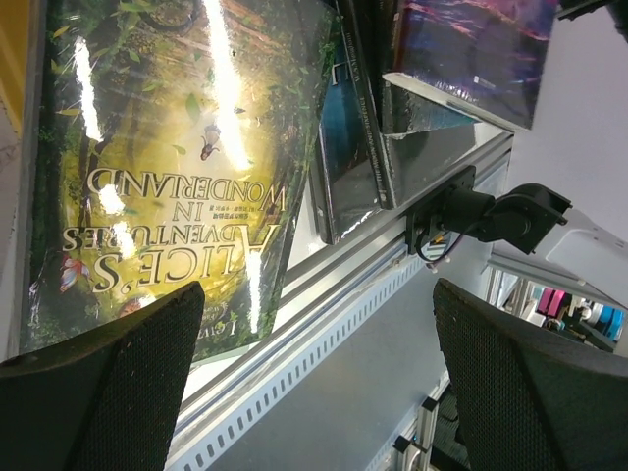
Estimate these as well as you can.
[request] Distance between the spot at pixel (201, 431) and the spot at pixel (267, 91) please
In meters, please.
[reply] 0.272 m.
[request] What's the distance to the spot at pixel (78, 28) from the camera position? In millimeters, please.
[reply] 133 mm.
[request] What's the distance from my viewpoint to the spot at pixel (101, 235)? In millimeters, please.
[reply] 161 mm.
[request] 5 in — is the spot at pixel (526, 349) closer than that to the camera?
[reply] Yes.
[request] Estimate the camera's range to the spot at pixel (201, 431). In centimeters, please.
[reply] 31.5 cm.
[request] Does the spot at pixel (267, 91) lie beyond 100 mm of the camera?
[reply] Yes.
